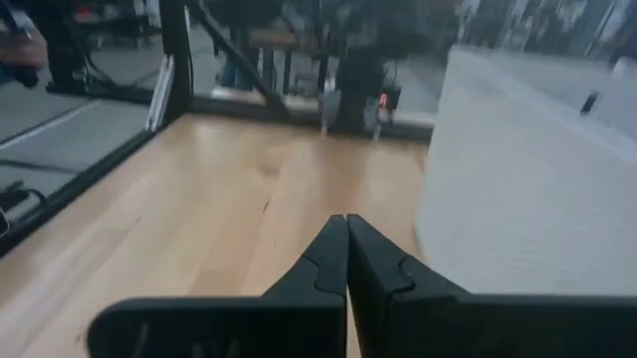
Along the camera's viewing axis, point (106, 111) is 62.9 centimetres out.
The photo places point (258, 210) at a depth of 42.6 centimetres.
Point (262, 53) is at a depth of 63.8 centimetres.
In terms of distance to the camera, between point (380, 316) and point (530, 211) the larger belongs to point (530, 211).
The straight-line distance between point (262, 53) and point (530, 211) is 56.4 centimetres.
